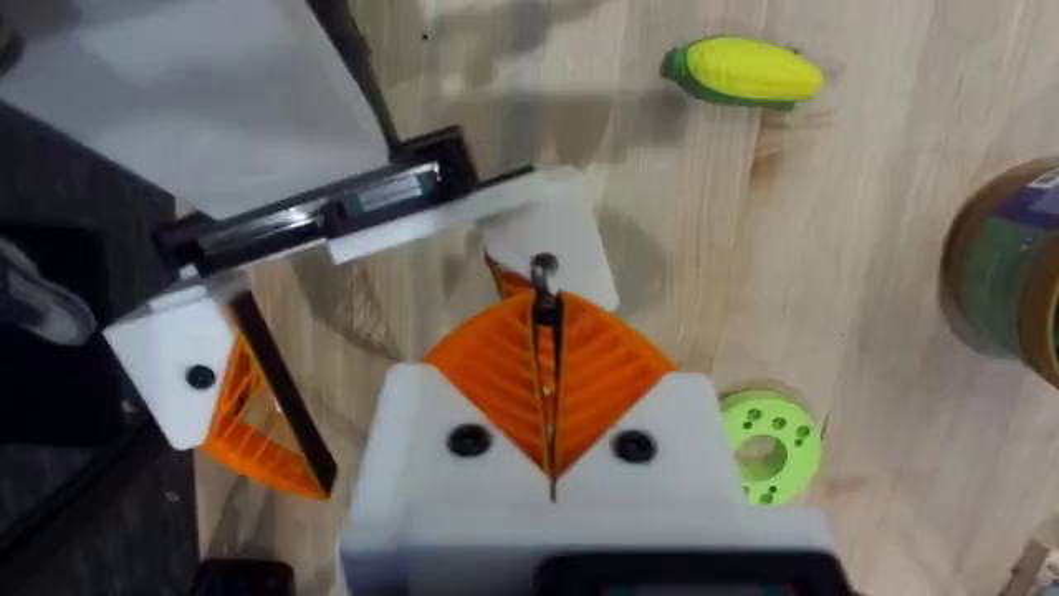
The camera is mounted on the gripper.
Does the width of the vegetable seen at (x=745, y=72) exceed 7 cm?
Nope
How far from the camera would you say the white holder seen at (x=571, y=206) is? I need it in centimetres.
That's 20.6 cm.
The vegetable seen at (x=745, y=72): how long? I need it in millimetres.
Somewhere around 90 mm.
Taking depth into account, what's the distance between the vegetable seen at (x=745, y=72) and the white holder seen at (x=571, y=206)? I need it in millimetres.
It's about 191 mm.
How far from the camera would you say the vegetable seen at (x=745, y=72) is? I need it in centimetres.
About 33.7 cm from the camera.
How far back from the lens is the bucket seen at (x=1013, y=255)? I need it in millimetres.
Close to 341 mm.
